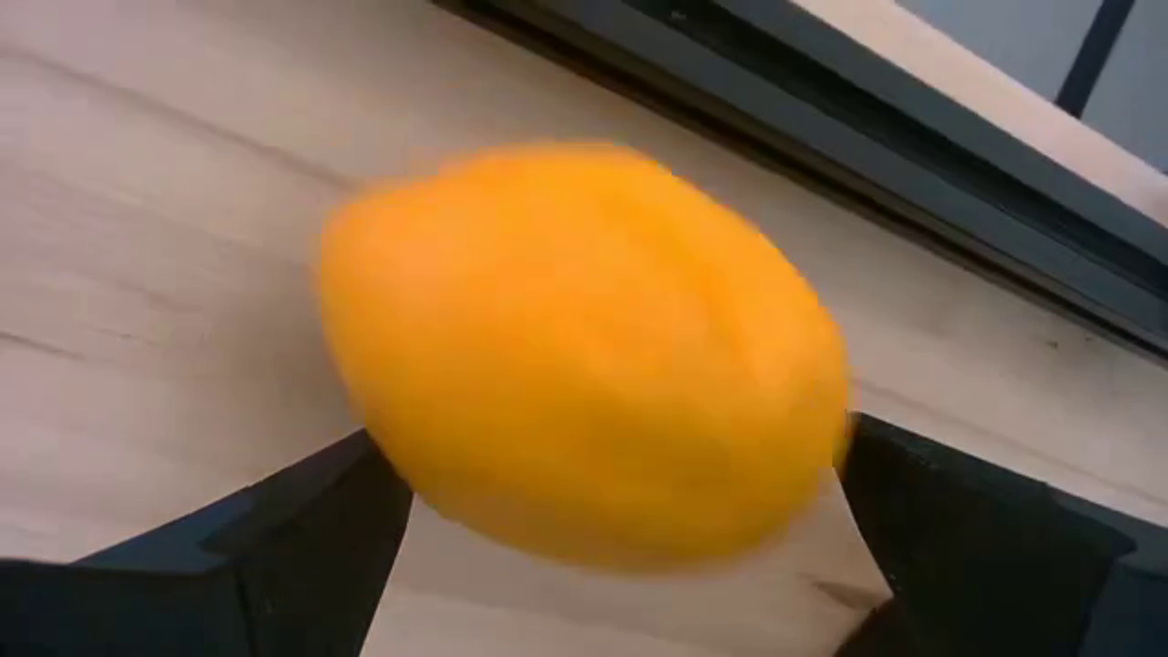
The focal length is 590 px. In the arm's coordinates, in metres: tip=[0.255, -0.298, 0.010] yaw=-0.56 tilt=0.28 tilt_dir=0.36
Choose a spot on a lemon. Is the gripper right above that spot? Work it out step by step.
Lemon: at (584, 356)
Where the gripper would land: (636, 433)
Offset right in the picture ≈ -0.014 m
Offset up in the picture ≈ 0.018 m
Picture right, in the arm's axes = (cos(yaw), sin(yaw)) = (cos(-0.56), sin(-0.56)) = (0.847, -0.531)
Picture up, in the arm's axes = (-sin(yaw), cos(yaw)) = (0.531, 0.847)
Move = offset right × picture right + offset up × picture up = -0.014 × (0.847, -0.531) + 0.018 × (0.531, 0.847) = (-0.002, 0.023) m
Goal = tip + move = (0.255, -0.298) + (-0.002, 0.023) = (0.253, -0.275) m
Length of the move = √((-0.002)² + 0.023²) = 0.023 m
Lined up (within 0.02 m)? 0.023 ≥ 0.02, so no
